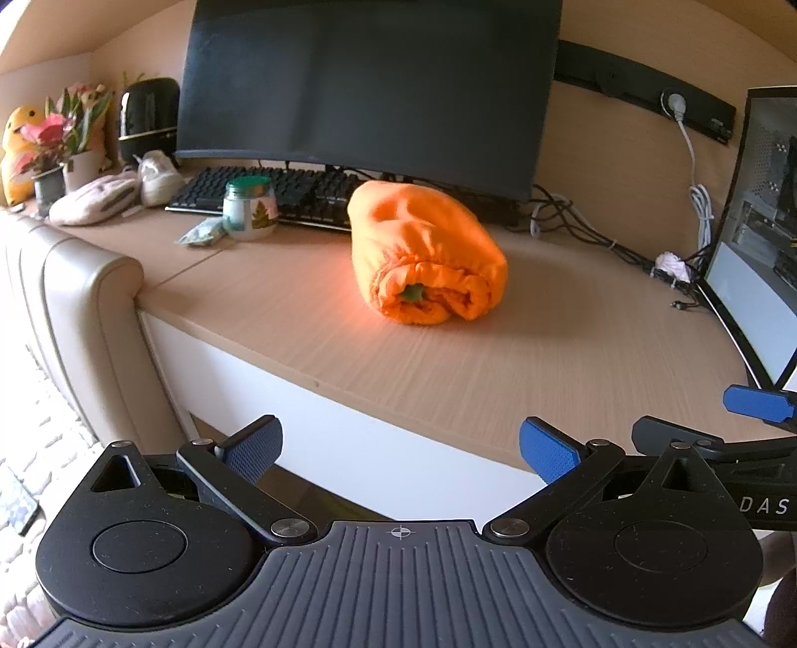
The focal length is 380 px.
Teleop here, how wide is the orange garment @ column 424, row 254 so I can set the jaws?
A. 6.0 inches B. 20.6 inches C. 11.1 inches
A. 6.0 inches

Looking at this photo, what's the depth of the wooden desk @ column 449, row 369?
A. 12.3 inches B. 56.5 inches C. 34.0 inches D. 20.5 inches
A. 12.3 inches

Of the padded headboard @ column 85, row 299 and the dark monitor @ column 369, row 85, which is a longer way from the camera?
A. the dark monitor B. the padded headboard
A. the dark monitor

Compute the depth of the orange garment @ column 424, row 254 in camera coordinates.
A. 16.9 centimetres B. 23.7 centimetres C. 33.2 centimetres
C. 33.2 centimetres

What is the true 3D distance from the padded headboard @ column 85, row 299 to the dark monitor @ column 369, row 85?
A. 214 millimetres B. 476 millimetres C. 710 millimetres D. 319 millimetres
B. 476 millimetres

